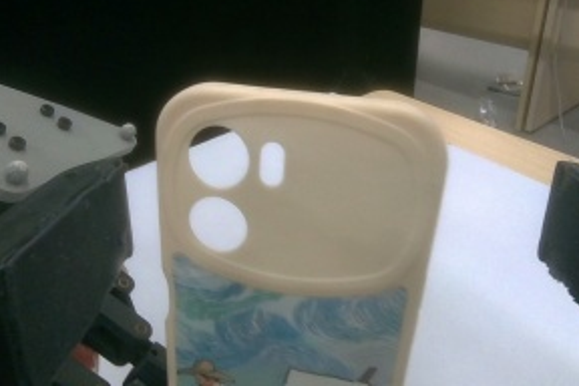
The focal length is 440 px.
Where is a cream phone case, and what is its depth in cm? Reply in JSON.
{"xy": [294, 296], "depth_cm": 12.9}
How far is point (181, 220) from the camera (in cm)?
12.6
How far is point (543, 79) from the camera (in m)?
1.636
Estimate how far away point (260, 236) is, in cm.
12.5
